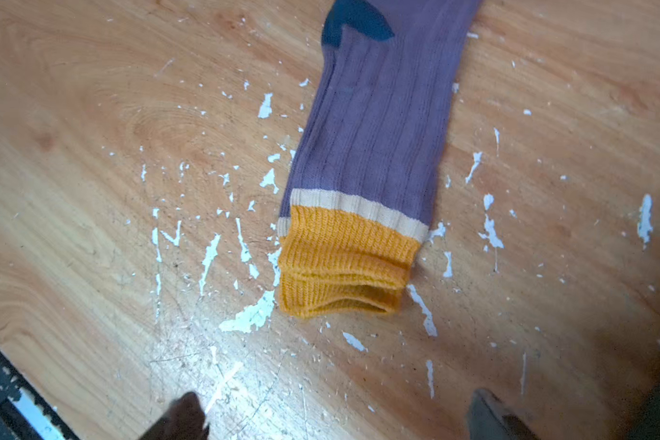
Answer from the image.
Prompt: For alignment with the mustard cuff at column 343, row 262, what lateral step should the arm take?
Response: 0.2 in right.

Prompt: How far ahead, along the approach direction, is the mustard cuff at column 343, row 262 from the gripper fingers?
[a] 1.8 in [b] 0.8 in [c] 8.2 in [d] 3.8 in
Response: [d] 3.8 in

